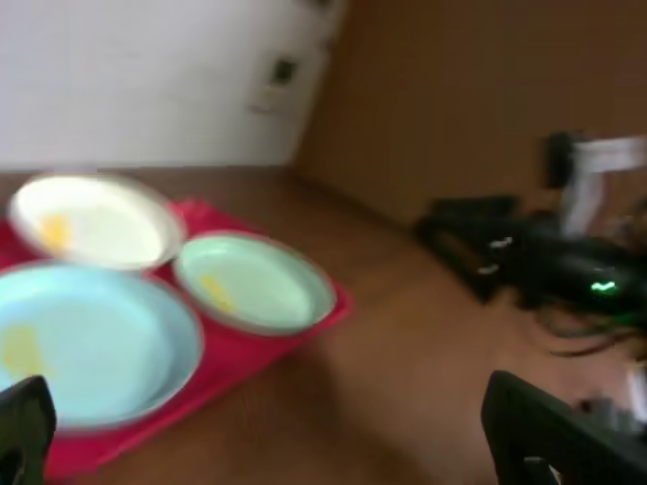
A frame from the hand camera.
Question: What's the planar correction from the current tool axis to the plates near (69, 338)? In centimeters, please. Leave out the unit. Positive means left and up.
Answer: (16.3, -15.3)

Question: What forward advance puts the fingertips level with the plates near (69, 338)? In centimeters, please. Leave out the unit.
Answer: 21.2

